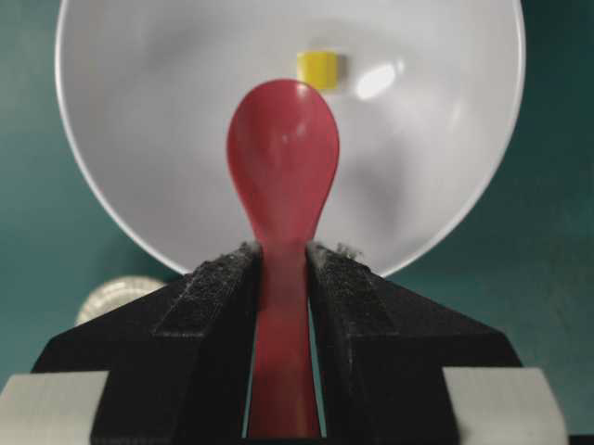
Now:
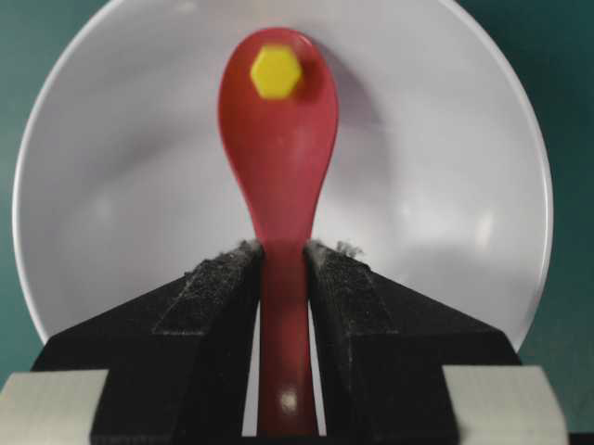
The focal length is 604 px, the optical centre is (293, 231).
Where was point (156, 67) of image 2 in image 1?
out of view
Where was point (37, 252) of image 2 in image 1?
[80, 71]
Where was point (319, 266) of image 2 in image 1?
on the gripper
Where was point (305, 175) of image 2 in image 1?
moved
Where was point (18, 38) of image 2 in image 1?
out of view
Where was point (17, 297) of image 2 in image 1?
[57, 137]
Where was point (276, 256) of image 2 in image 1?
moved
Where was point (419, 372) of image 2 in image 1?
on the gripper
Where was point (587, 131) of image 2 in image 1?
out of view
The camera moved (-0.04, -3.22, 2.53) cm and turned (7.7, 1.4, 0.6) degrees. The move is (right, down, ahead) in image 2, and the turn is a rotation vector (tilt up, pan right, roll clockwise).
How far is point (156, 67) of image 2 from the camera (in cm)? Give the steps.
Match in image 1: out of view, so can't triangulate
Estimated depth ≈ 19.4 cm
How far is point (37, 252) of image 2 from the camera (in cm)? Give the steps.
Match in image 1: (80, 71)
Lens distortion: small
Without the rotation = (80, 71) rotated by (-7.7, -1.4, -0.6) degrees = (68, 157)
Parallax in y = 157 - 252 = -95 px
Pixels from centre = 157 - 231 = -74 px
Depth = (focal length * move down - pixels from centre * move ahead) / parallax = (604 * (-3.22) - (-74) * 2.53) / (-95) = (-1944.88 - (-187.22)) / (-95) = -1757.66 / (-95) = 18.5 cm
